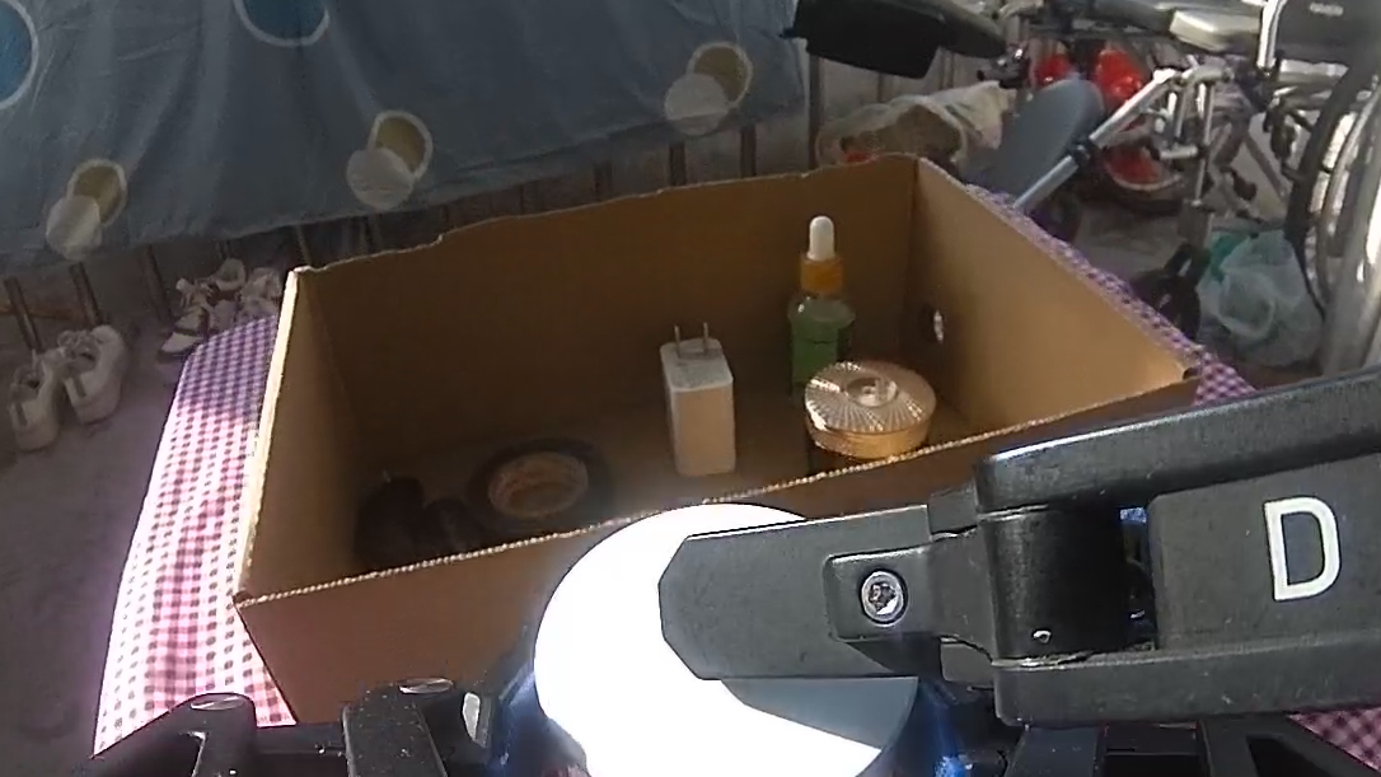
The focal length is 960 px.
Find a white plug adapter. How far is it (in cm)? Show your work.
Position in the image: (697, 403)
Opposite edges: (692, 337), (710, 475)
Span in the image = √((710 - 692)² + (475 - 337)²) = 139 px
Actual span ≈ 5.9 cm
Depth = focal length · actual span / span in the image = 960 · 5.9 / 139 = 40.7 cm
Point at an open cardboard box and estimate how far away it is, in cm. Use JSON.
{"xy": [417, 653], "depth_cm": 23.8}
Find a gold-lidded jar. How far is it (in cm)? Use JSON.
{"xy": [871, 410], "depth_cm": 37.6}
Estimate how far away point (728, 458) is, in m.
0.406
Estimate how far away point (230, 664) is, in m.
0.330
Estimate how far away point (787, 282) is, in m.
0.440
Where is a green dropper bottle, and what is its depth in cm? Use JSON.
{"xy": [822, 322], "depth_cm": 41.7}
